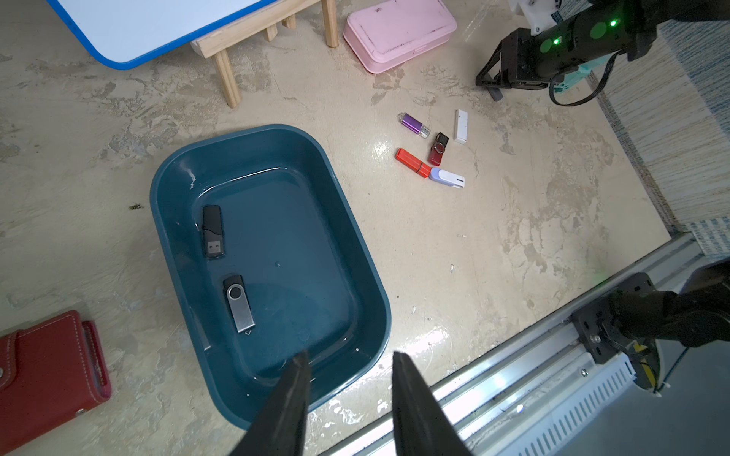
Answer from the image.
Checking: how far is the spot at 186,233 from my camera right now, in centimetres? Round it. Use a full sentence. The camera is separated from the spot at 186,233 by 25 cm.
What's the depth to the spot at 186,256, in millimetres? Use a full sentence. The range from the camera to the spot at 186,256 is 236 mm.
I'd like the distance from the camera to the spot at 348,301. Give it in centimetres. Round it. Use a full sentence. From the viewpoint of this photo, the spot at 348,301 is 30 cm away.
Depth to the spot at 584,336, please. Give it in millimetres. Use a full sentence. The camera sees the spot at 584,336 at a depth of 376 mm.
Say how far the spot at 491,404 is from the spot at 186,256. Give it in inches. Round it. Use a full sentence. The straight-line distance between the spot at 491,404 and the spot at 186,256 is 15 in.
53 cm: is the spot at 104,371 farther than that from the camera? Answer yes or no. no
